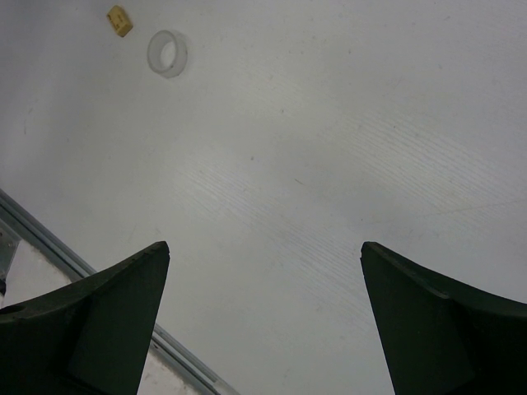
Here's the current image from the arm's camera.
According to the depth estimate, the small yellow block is 0.426 metres from the camera.
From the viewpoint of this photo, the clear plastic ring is 0.416 metres away.
